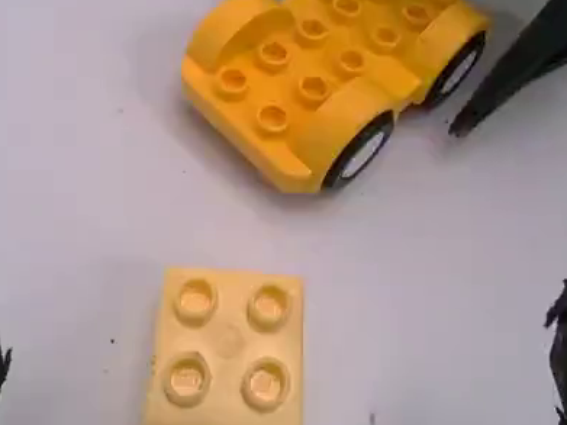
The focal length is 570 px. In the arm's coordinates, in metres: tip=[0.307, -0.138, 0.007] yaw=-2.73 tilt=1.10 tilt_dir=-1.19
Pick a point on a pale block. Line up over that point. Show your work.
Pale block: at (225, 370)
Where the gripper would land: (270, 374)
Error right in the picture ≈ -0.009 m
Error up in the picture ≈ 0.001 m
Picture right, in the arm's axes = (cos(yaw), sin(yaw)) = (cos(-2.73), sin(-2.73)) = (-0.916, -0.400)
Picture up, in the arm's axes = (-sin(yaw), cos(yaw)) = (0.400, -0.916)
Move = error right × picture right + error up × picture up = -0.009 × (-0.916, -0.400) + 0.001 × (0.400, -0.916) = (0.009, 0.003) m
Goal = tip + move = (0.307, -0.138) + (0.009, 0.003) = (0.316, -0.135) m
Length of the move = √(0.009² + 0.003²) = 0.009 m
Lined up to begin with (within 0.02 m)? 0.009 < 0.02, so yes
